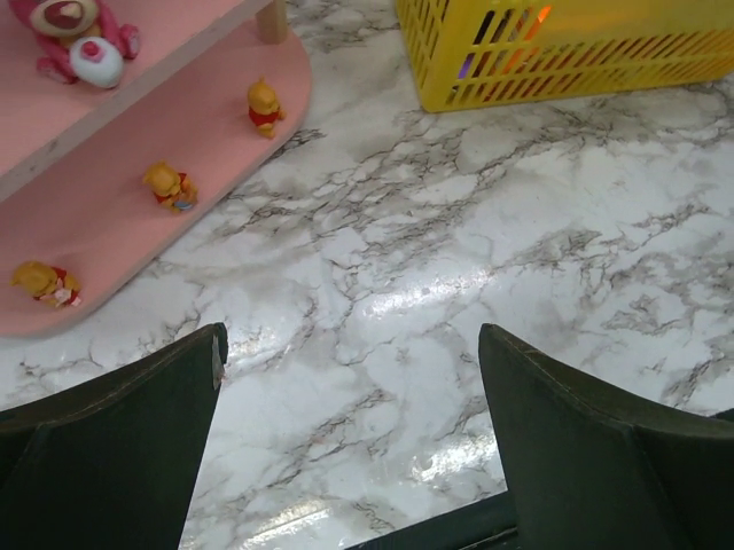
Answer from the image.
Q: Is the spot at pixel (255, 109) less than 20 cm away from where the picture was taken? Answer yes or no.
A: no
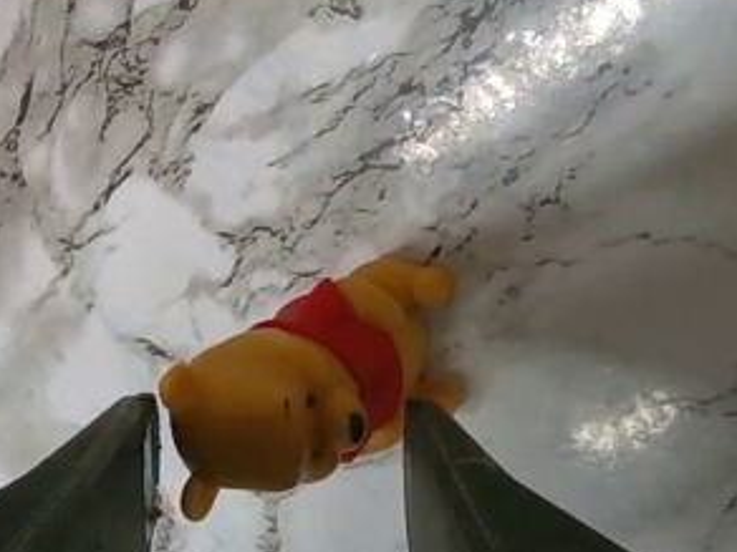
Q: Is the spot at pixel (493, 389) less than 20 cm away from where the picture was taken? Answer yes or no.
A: yes
